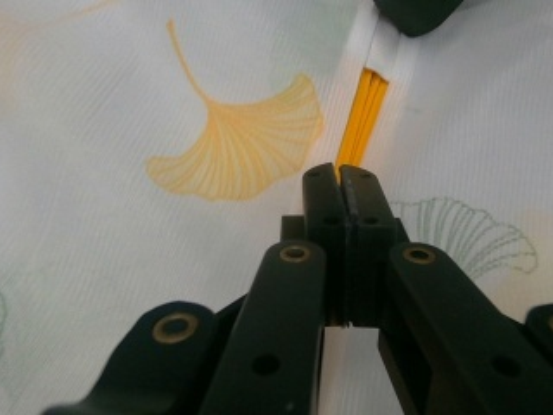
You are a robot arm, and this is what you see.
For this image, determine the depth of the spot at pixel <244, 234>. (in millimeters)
113 millimeters
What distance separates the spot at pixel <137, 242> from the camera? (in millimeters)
112 millimeters
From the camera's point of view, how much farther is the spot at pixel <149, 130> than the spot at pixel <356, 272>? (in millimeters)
47 millimeters
